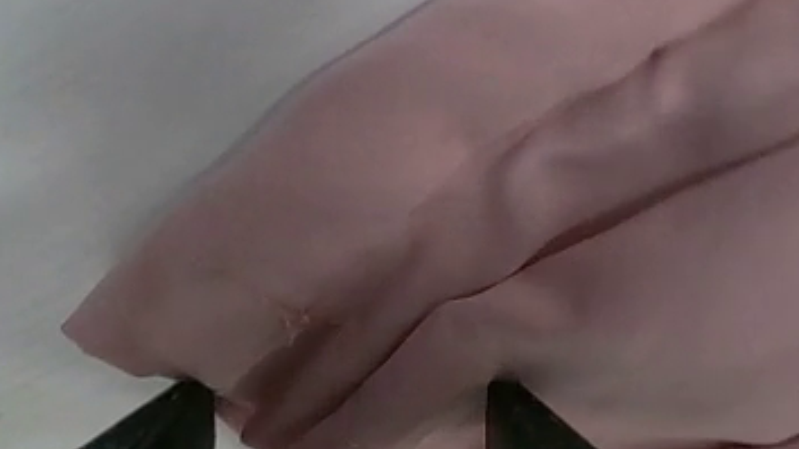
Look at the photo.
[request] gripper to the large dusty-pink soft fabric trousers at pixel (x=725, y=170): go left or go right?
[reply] right
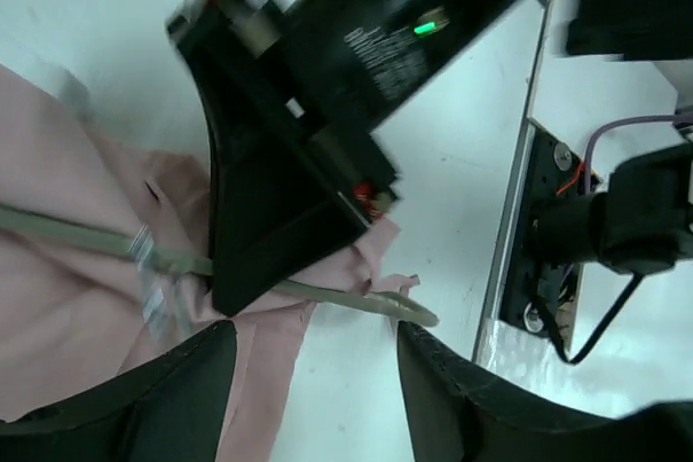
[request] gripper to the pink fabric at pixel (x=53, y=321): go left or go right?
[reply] left
